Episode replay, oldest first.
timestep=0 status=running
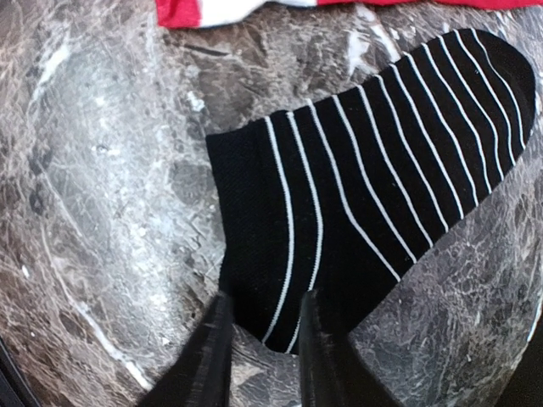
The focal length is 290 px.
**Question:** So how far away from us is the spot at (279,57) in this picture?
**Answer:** 9.8 cm

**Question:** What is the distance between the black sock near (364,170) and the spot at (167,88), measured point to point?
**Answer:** 7.8 cm

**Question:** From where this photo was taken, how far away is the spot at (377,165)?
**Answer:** 10.3 cm

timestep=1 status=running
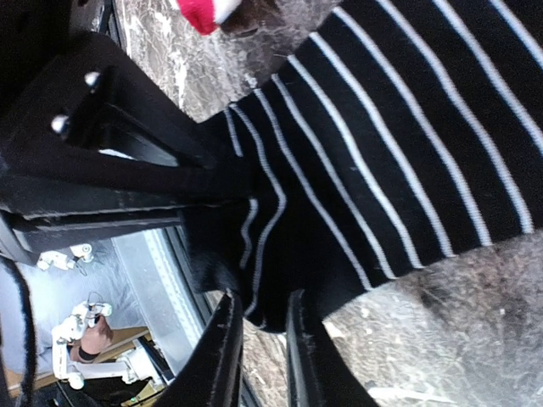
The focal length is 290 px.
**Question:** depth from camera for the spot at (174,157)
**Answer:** 9.7 cm

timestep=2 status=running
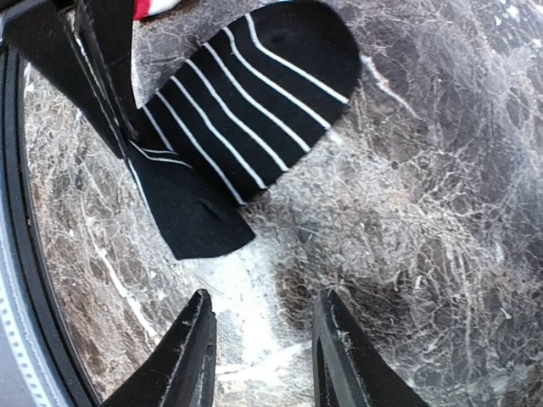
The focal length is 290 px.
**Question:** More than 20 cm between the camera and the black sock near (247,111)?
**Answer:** no

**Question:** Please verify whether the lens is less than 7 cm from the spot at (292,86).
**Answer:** no

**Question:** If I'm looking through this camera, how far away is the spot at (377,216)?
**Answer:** 11.1 cm

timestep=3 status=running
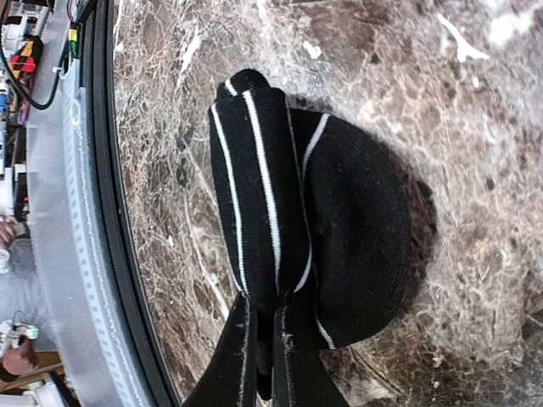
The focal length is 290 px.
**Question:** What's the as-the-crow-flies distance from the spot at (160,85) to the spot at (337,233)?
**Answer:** 11.7 cm

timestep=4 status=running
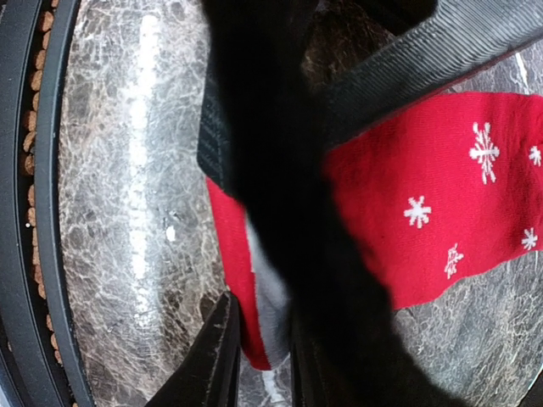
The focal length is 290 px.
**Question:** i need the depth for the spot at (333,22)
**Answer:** 8.7 cm

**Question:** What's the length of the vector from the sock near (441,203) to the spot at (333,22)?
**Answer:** 7.6 cm

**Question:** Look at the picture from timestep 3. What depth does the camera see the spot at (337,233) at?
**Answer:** 7.6 cm

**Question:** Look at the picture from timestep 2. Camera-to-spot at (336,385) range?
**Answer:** 6.1 cm

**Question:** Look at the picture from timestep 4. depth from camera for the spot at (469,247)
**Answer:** 9.8 cm

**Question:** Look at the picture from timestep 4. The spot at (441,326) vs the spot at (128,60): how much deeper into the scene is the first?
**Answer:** 3.2 cm

